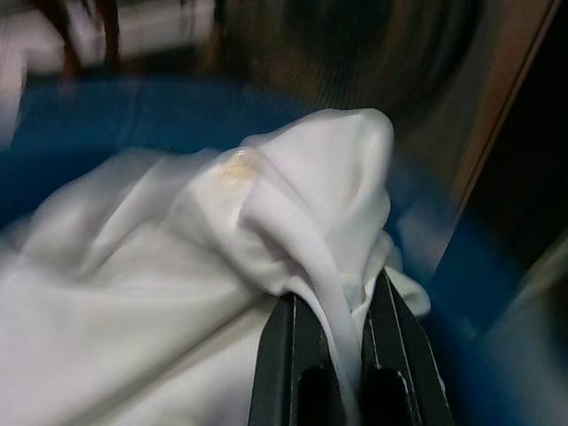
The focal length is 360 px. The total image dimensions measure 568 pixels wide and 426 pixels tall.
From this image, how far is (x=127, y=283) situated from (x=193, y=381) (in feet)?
0.184

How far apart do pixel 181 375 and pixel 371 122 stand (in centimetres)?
9.3

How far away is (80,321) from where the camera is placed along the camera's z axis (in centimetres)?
12.6

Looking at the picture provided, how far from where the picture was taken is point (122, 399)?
10.3cm

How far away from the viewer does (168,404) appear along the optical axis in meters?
0.098

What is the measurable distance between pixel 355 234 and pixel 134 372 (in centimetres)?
7.4

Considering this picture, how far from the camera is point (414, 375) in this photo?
0.069 m

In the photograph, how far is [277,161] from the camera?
10.9 centimetres

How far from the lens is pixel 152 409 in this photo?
0.327 ft

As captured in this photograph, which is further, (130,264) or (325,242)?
(130,264)

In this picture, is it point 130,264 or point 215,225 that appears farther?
point 130,264

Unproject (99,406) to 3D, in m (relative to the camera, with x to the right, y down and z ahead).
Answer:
(-0.055, 0.058, 0.107)

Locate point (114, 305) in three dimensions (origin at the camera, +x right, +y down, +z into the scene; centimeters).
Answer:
(-6.1, 3.4, 12.9)

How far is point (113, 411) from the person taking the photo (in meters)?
0.106

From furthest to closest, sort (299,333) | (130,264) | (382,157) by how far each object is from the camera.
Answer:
1. (130,264)
2. (382,157)
3. (299,333)

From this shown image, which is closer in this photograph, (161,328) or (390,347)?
(390,347)

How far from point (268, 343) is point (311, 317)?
0.035 ft

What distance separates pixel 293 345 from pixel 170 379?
0.166ft

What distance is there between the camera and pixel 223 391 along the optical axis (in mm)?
95

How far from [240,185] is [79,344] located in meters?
0.076

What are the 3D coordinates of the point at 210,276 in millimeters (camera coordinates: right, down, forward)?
(-23, 20, 111)

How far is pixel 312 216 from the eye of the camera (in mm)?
93

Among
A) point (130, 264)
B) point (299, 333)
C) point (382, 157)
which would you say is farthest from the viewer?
point (130, 264)
